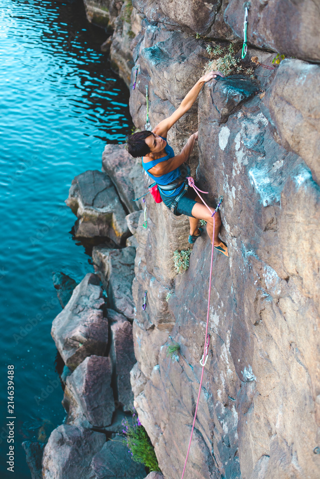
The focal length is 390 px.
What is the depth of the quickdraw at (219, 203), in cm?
470.3
